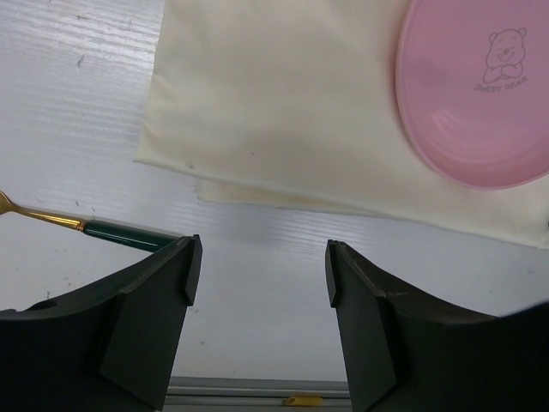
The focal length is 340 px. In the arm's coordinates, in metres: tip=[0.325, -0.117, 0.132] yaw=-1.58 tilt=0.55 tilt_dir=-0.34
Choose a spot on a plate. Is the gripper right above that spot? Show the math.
Plate: pixel (473, 57)
Going straight down, the gripper lands at: (237, 178)
Error right in the picture ≈ 0.179 m
Error up in the picture ≈ 0.087 m
Picture right, in the arm's axes = (cos(yaw), sin(yaw)) = (cos(-1.58), sin(-1.58)) = (-0.009, -1.000)
Picture up, in the arm's axes = (-sin(yaw), cos(yaw)) = (1.000, -0.009)
Move = error right × picture right + error up × picture up = 0.179 × (-0.009, -1.000) + 0.087 × (1.000, -0.009) = (0.085, -0.180) m
Goal = tip + move = (0.325, -0.117) + (0.085, -0.180) = (0.410, -0.297) m
Distance to move = √(0.085² + (-0.180)²) = 0.199 m
Lined up (within 0.02 m)? 0.199 ≥ 0.02, so no
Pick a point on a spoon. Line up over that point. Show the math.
Spoon: pixel (141, 239)
Going straight down, the gripper lands at: (237, 178)
Error right in the picture ≈ -0.076 m
Error up in the picture ≈ -0.048 m
Picture right, in the arm's axes = (cos(yaw), sin(yaw)) = (cos(-1.58), sin(-1.58)) = (-0.009, -1.000)
Picture up, in the arm's axes = (-sin(yaw), cos(yaw)) = (1.000, -0.009)
Move = error right × picture right + error up × picture up = -0.076 × (-0.009, -1.000) + (-0.048) × (1.000, -0.009) = (-0.047, 0.076) m
Goal = tip + move = (0.325, -0.117) + (-0.047, 0.076) = (0.278, -0.041) m
Distance to move = √((-0.047)² + 0.076²) = 0.089 m
Lined up before moving (within 0.02 m)? 0.089 ≥ 0.02, so no
